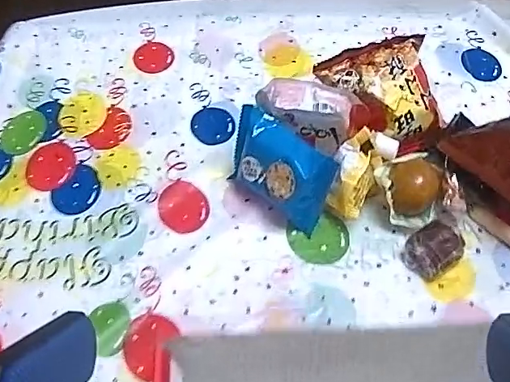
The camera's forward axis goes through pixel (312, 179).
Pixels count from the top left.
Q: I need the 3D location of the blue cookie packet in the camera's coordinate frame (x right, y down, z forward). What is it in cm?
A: [-1.2, -0.8, 42.1]
